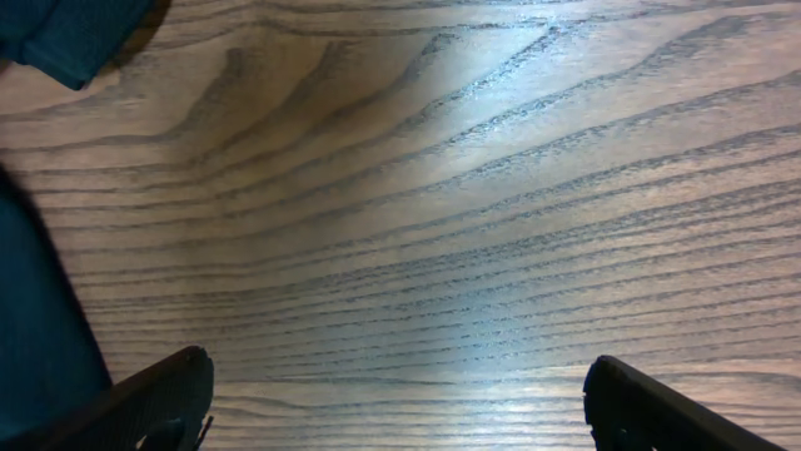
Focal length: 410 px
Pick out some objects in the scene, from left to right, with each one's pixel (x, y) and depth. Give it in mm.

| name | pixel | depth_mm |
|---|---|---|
| dark teal cloth | [51, 365] | 145 |
| dark teal cloth | [69, 40] | 108 |

